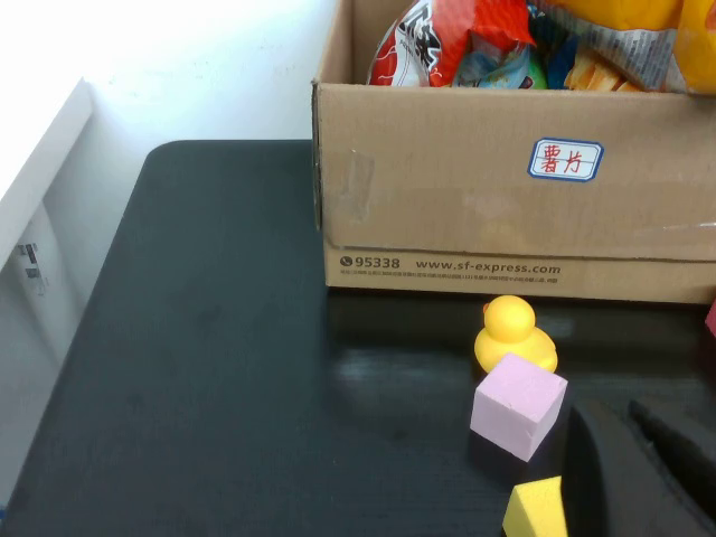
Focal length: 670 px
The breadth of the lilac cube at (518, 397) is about 0.05 metres.
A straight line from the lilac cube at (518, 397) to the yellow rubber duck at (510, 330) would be 0.05 metres long.
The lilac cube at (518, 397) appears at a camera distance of 0.37 metres.
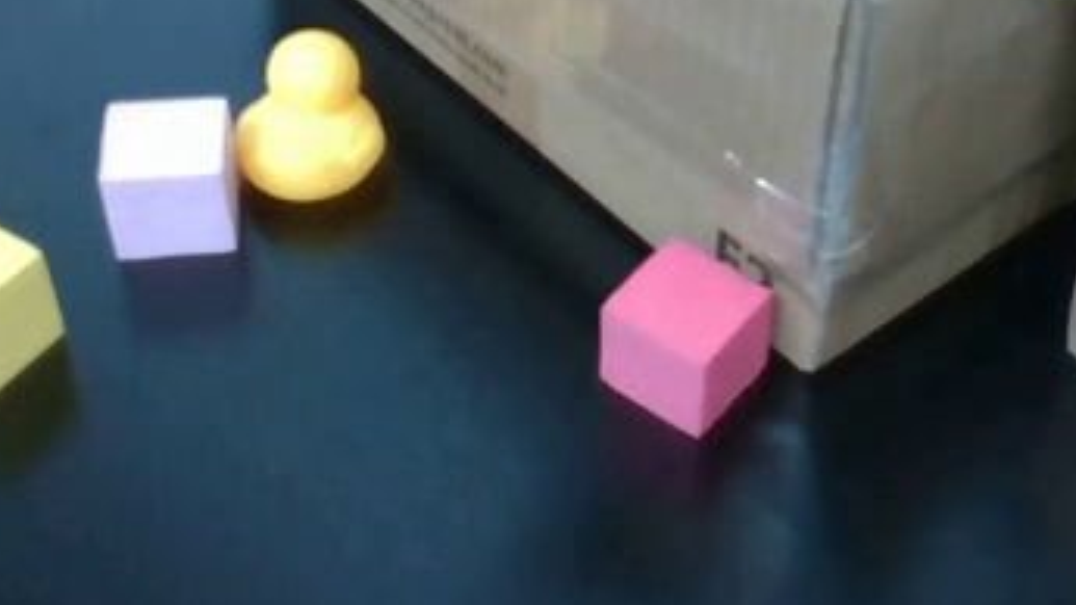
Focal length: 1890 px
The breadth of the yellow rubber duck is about 0.04 metres.
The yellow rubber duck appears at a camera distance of 0.61 metres.
